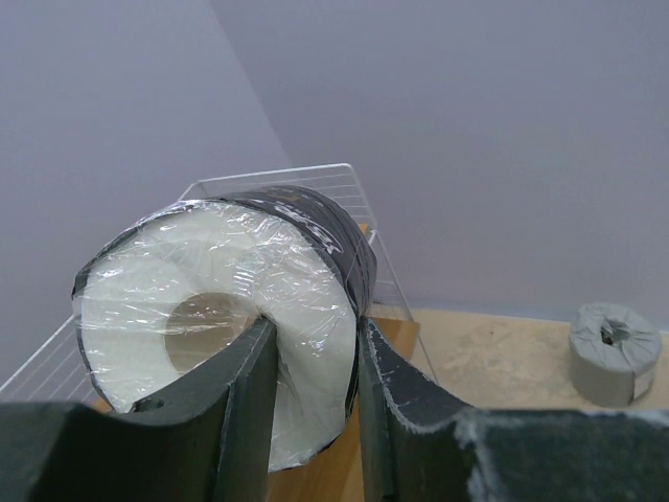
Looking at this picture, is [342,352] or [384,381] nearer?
[384,381]

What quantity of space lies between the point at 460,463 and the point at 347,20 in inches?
21.56

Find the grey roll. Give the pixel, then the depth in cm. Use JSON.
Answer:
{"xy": [616, 350], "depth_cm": 51.8}

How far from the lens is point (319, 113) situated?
0.601 metres

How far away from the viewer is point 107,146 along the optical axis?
44.1 centimetres

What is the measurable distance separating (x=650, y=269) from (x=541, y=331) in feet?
0.627

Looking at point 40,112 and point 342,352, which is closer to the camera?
point 342,352

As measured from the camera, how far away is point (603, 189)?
0.516m

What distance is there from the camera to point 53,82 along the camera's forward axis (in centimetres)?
39.4

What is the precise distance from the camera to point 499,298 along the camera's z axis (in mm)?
740

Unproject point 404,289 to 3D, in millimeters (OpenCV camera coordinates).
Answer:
(129, 71, 836)

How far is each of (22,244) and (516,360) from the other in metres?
0.691

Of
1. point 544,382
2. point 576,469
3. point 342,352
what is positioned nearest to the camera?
point 576,469

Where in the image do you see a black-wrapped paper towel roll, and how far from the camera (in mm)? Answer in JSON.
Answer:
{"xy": [225, 315], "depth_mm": 132}

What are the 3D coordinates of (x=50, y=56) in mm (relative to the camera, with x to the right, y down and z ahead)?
(-281, -191, 390)

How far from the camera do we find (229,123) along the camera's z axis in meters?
0.581

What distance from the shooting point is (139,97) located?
1.531ft

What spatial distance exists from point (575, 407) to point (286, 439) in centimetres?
60.7

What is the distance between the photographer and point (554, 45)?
42.5 cm
